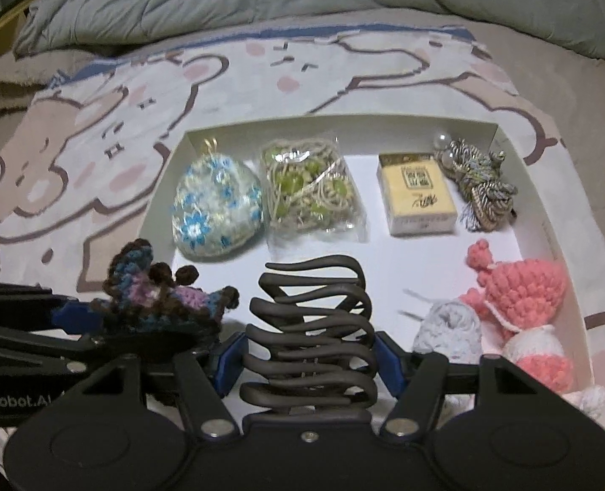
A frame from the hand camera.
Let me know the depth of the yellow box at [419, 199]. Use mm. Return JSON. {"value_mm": 231}
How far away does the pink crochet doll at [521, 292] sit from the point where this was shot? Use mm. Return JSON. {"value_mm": 164}
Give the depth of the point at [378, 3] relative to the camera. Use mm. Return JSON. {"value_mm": 539}
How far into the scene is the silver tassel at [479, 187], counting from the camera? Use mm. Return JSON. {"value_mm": 234}
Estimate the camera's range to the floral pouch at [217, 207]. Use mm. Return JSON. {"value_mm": 247}
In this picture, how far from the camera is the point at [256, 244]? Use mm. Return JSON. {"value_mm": 258}
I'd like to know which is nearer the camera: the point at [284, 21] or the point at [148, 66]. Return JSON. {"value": "point at [148, 66]"}
